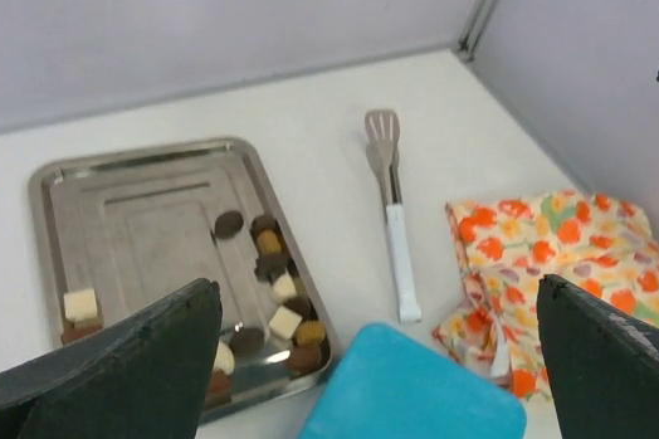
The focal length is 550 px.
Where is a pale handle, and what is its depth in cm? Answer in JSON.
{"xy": [396, 216], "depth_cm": 65.9}
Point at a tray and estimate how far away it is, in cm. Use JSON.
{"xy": [130, 205], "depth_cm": 62.1}
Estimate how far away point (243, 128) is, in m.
0.74
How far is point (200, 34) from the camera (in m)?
0.71
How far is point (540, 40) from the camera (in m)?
0.93
